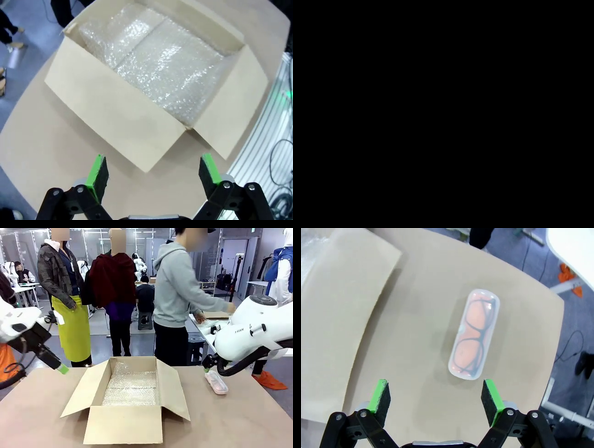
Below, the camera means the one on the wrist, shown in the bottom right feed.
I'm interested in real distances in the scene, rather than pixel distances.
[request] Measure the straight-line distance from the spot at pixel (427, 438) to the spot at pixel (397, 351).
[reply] about 18.1 cm
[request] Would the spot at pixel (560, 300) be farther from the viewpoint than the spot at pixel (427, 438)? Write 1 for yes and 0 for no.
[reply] 1
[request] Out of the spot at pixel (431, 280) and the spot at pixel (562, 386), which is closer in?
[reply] the spot at pixel (431, 280)
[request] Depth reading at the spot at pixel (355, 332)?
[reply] about 23.8 cm
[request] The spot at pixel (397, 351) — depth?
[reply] about 28.1 cm
